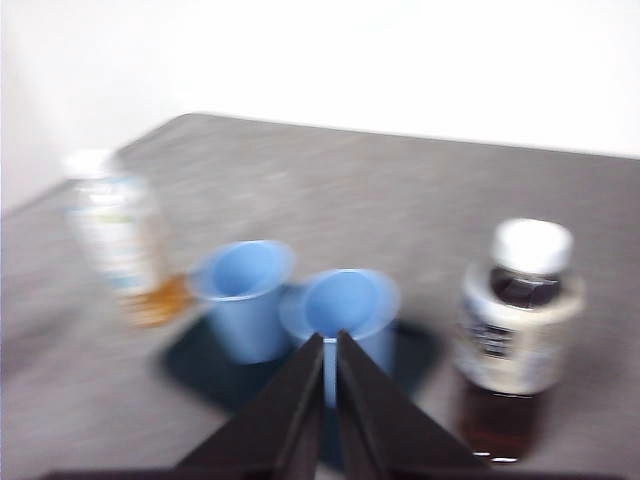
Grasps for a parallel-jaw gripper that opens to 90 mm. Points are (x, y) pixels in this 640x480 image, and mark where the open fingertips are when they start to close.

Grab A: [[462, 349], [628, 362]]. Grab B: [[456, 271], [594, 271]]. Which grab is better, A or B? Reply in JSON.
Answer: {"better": "B", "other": "misses"}

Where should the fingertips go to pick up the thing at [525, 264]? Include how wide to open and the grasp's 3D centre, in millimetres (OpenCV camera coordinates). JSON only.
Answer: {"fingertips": [[465, 283], [591, 285]], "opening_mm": 69, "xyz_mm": [117, 27, 267]}

